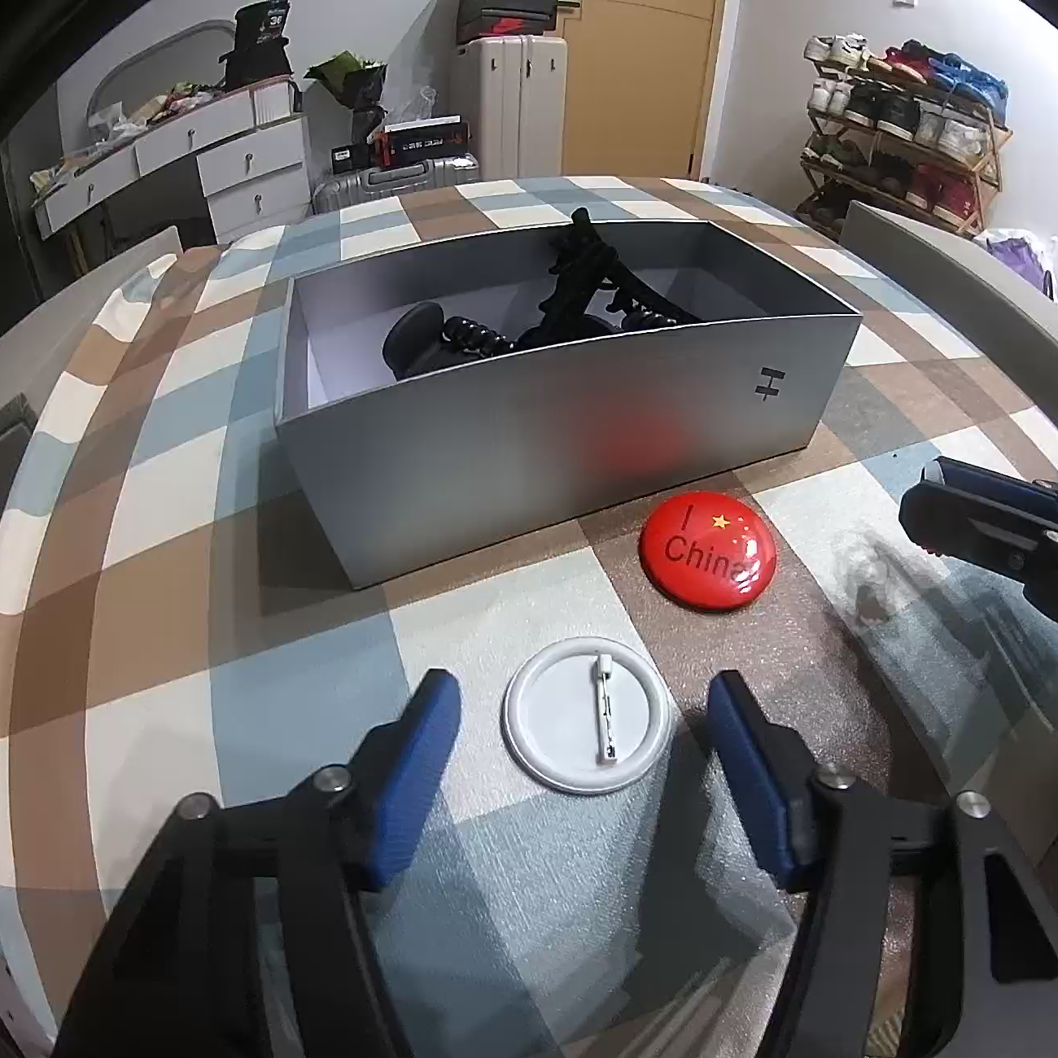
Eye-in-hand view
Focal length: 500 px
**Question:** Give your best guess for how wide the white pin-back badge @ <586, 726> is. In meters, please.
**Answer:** 0.044 meters

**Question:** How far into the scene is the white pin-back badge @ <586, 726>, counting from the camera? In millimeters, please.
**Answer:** 120 millimeters

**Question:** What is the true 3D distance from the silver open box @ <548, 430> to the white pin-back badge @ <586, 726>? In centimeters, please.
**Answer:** 7.6 centimeters

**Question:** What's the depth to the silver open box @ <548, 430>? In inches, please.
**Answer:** 5.0 inches

